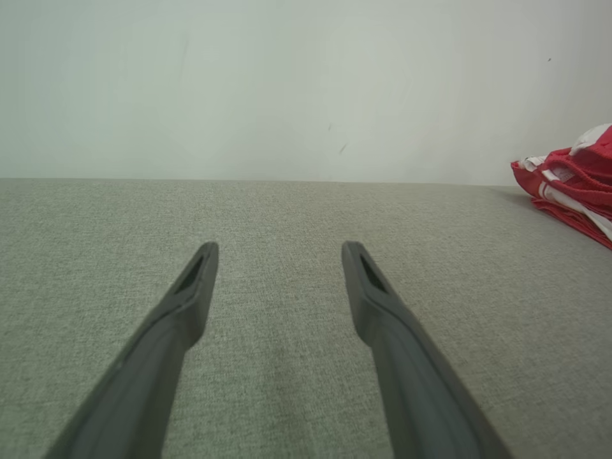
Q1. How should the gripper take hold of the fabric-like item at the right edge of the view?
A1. Pinch a raised fold gently.

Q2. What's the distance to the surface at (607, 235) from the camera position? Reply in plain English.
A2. In this image, the depth of the surface at (607, 235) is roughly 13.2 inches.

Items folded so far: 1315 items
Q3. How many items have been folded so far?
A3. 1315 items

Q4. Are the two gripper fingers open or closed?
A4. The two gripper fingers are open.

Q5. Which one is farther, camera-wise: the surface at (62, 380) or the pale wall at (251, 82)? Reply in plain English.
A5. From the camera's viewpoint, the farther of the surface at (62, 380) and the pale wall at (251, 82) is the pale wall at (251, 82).

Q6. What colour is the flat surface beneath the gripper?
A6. The surface is a greyish green.

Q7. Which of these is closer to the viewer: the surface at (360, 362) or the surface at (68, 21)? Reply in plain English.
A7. The surface at (360, 362) and the surface at (68, 21) differ in depth, and the closer of them is the surface at (360, 362).

